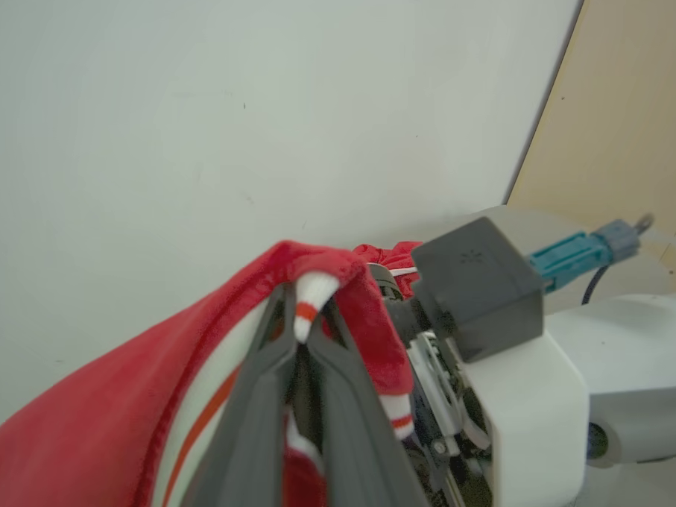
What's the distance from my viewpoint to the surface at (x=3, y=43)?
34.8 cm.

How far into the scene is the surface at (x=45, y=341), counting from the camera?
49.8 cm.

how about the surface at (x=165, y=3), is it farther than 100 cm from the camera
Nope.

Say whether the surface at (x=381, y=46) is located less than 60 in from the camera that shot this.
Yep.

